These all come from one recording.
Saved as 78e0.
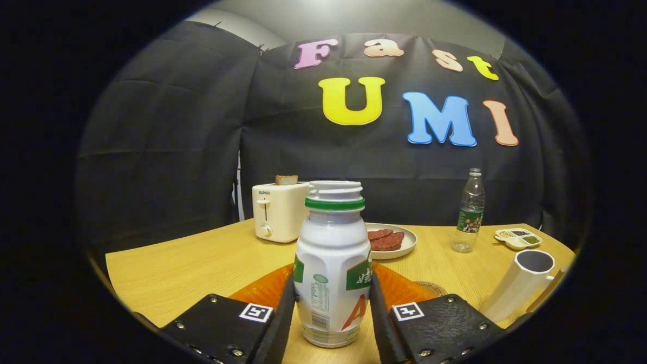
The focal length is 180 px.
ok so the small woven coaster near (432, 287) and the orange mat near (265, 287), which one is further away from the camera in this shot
The small woven coaster is the farther one.

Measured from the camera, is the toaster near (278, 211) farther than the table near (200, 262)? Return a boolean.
True

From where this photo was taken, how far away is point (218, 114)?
Roughly 72.3cm from the viewpoint.

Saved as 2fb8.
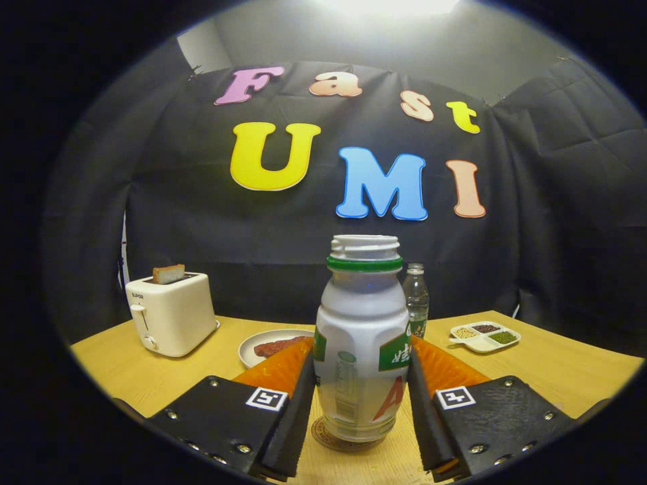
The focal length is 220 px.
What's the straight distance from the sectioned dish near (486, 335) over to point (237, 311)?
73.5cm

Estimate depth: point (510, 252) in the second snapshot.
I'd say 76.3cm.

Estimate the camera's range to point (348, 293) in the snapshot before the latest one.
It's 8.9cm away.

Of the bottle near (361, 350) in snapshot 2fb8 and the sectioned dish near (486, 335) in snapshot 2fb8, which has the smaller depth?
the bottle

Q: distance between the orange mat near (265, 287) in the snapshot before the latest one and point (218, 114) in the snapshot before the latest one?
My estimate is 93.2cm.

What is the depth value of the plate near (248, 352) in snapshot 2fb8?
Looks like 37.9cm.

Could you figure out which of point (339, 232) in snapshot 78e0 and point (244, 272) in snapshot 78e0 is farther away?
Point (244, 272) in snapshot 78e0.

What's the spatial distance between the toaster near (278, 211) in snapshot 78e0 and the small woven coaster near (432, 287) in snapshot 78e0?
Best guess: 34.0cm.

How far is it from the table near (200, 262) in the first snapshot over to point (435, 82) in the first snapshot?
~117.5cm

